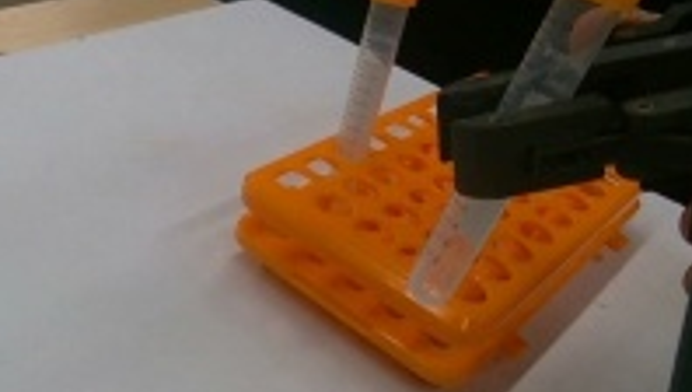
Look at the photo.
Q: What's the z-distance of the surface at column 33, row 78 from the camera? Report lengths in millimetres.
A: 455 millimetres
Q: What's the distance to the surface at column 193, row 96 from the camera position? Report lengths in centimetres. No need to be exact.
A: 49 centimetres
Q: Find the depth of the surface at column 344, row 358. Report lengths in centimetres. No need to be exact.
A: 33 centimetres
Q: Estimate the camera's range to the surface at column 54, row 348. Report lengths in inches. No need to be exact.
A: 11 inches
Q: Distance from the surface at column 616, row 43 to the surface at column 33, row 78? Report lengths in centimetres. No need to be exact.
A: 34 centimetres
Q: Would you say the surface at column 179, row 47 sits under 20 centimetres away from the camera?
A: Nope
